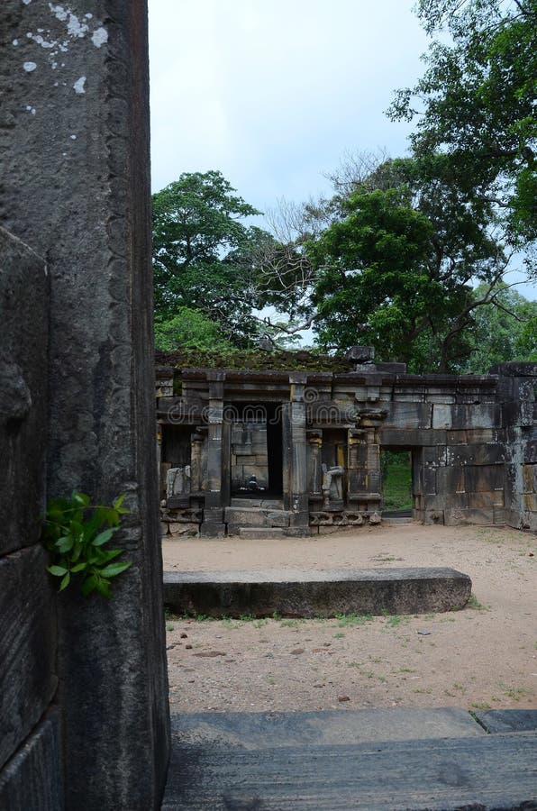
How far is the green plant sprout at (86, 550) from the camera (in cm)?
154.3
